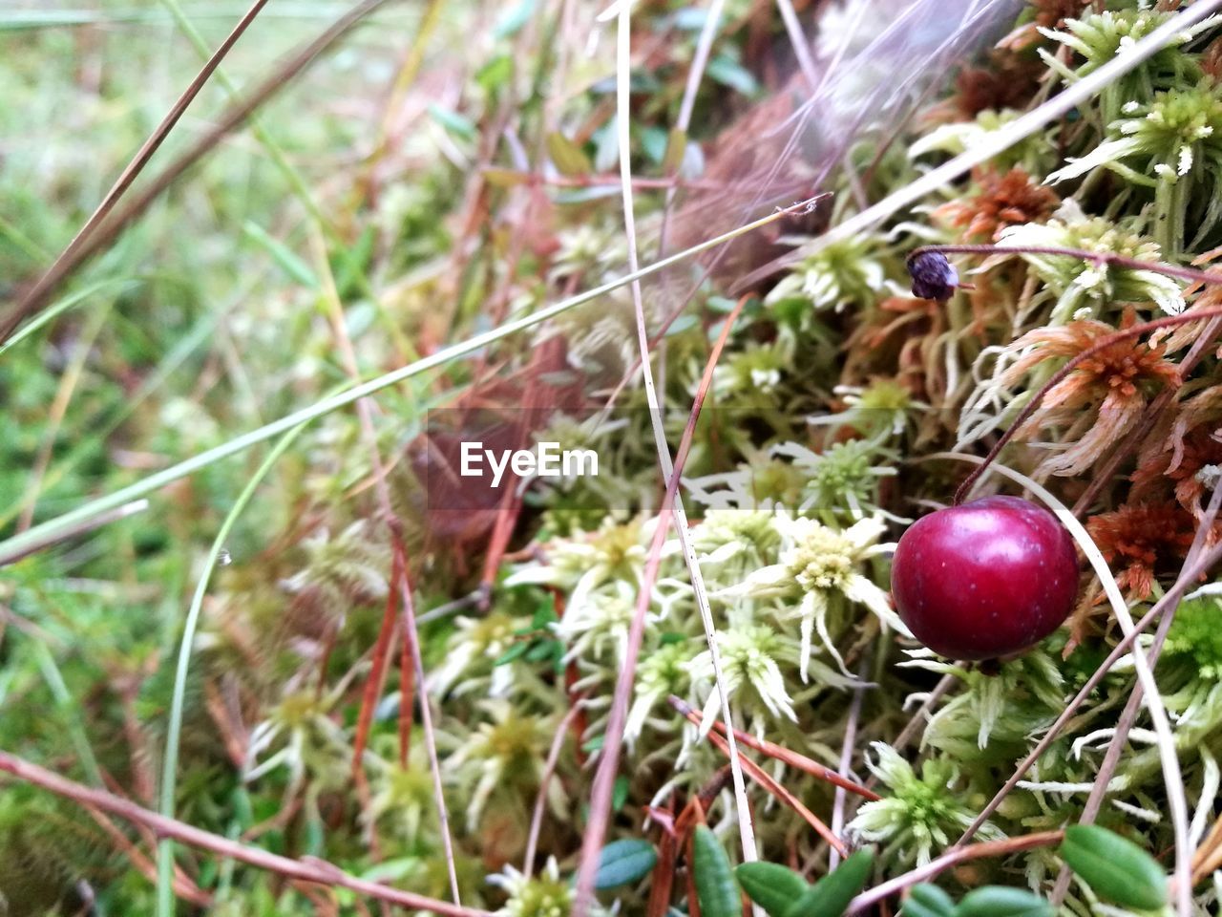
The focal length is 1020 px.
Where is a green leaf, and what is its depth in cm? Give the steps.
Position in the image: (282, 256)
Opposite edges: (245, 223), (318, 287)
Size in pixels = sqrt((318 - 245)^2 + (287 - 223)^2) = 97 px
Physical size: about 1.1 cm
Distance from the camera = focal length * physical size / size in pixels = 1020 * 1.1 / 97 = 11.6 cm
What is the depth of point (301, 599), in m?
0.102
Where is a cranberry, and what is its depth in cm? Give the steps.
Position in the image: (984, 577)
Opposite edges: (895, 597), (1077, 558)
Size in pixels = sqrt((1077 - 895)^2 + (597 - 558)^2) = 186 px
Physical size: about 1.3 cm
Distance from the camera = focal length * physical size / size in pixels = 1020 * 1.3 / 186 = 7.1 cm
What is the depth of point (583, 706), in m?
0.090
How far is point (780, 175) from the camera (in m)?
0.092
